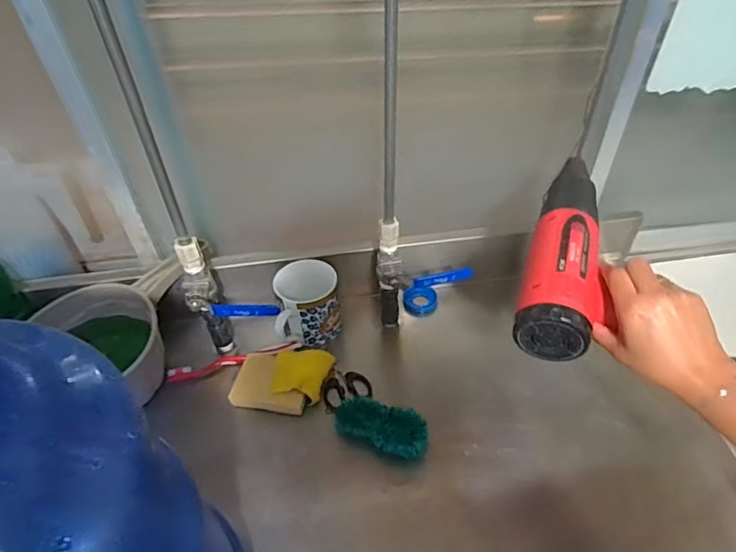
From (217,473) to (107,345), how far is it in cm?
23.7

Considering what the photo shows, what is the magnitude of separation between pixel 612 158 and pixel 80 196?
803mm

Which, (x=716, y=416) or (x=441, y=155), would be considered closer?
(x=716, y=416)

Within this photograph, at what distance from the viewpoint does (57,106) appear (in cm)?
68.5

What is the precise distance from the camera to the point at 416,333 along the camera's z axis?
32.19 inches

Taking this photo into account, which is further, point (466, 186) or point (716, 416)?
point (466, 186)

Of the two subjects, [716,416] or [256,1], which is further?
[256,1]

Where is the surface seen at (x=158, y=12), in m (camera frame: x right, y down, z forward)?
(-0.298, -0.379, 0.797)

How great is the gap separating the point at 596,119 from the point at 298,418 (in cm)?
60.3

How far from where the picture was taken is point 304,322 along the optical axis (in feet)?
2.439

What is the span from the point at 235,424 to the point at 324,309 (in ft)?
0.647

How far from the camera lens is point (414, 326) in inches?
32.26

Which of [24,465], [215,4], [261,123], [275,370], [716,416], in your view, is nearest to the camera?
[24,465]

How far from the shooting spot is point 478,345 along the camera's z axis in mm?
767

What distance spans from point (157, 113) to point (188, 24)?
18.5 centimetres

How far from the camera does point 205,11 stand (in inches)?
32.43

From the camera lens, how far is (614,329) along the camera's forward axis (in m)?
0.465

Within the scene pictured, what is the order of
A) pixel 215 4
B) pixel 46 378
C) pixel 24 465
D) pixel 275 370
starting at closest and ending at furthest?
1. pixel 24 465
2. pixel 46 378
3. pixel 275 370
4. pixel 215 4

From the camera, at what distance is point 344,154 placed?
3.173ft

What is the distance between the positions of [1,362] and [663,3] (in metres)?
0.781

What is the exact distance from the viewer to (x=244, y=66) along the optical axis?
0.879 m

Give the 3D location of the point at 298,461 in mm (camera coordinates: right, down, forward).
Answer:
(-87, 241, 661)

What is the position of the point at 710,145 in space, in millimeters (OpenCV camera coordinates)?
(810, -308, 1145)
